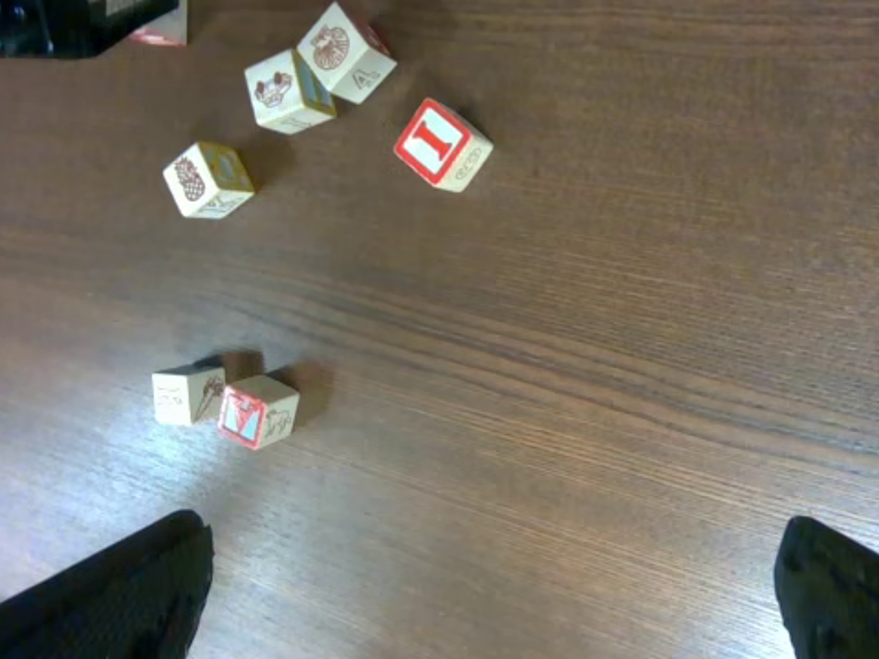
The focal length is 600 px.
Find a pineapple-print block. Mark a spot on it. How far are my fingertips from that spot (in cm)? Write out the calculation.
Where the fingertips would meet: pixel (489, 545), depth ≈ 9.5 cm
Pineapple-print block: pixel (209, 182), depth ≈ 32.3 cm
Ahead = object depth − fingertip depth = 32.3 − 9.5 = 22.8 cm
Right of the fingertips ≈ -15.3 cm
Down from the fingertips ≈ -11.4 cm
Straight-line distance = √(ahead² + right² + down²) = √(22.8² + (-15.3)² + (-11.4)²) = 29.7 cm
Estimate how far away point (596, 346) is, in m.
0.292
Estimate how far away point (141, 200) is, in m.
0.382
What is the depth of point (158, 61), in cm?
36.5
